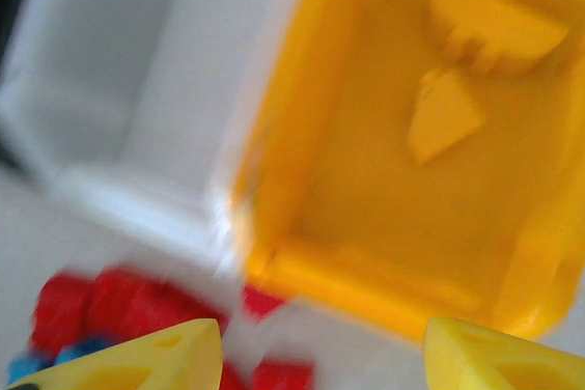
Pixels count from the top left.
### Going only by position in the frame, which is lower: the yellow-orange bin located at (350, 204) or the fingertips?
The fingertips.

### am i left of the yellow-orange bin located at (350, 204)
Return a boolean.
True

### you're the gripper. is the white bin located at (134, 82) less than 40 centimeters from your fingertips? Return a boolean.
True

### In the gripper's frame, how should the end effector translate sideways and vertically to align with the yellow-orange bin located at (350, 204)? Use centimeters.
Right: 1.7 centimeters, down: 3.6 centimeters.

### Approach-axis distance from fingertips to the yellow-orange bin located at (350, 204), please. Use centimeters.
Approximately 13.0 centimeters.

